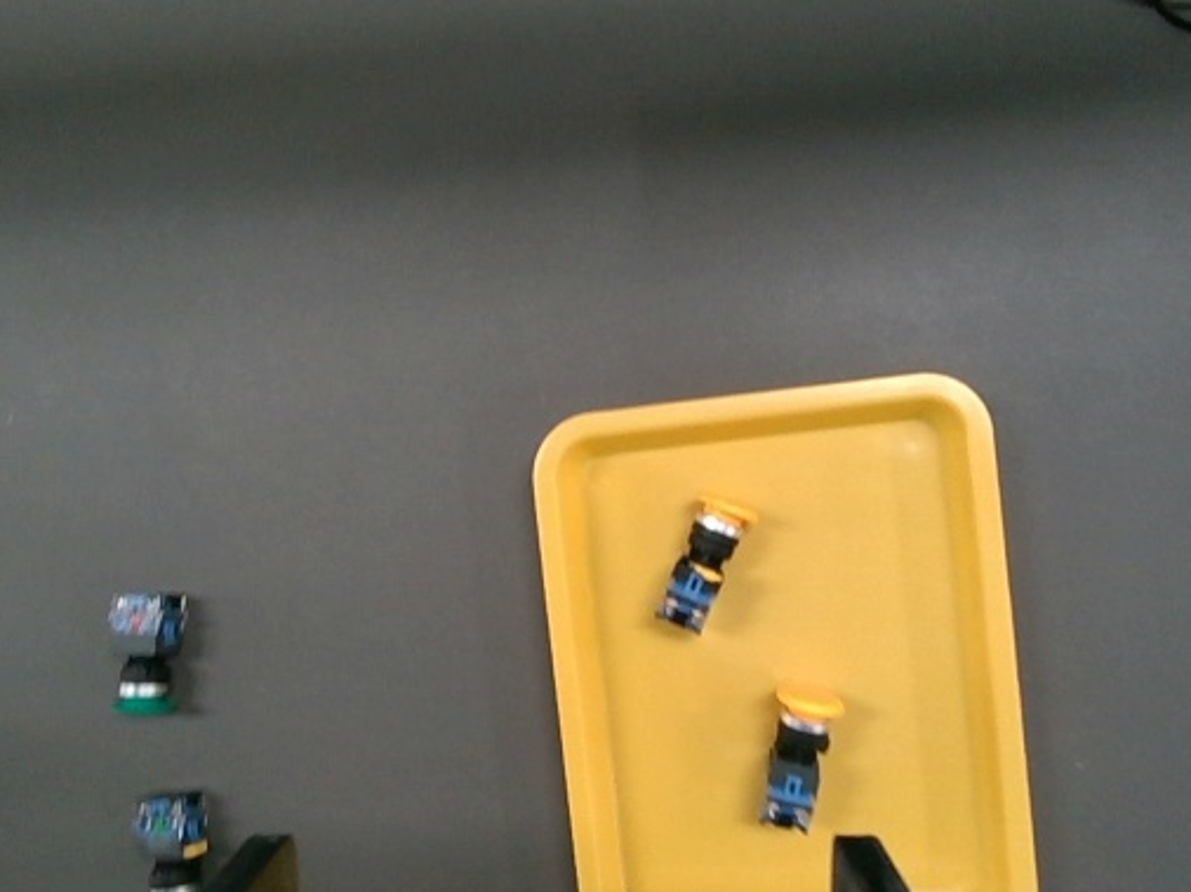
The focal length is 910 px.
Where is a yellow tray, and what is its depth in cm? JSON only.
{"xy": [865, 589], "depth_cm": 55.0}
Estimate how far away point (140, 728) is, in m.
0.616
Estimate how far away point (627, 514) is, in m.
0.566
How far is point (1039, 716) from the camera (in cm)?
54.1
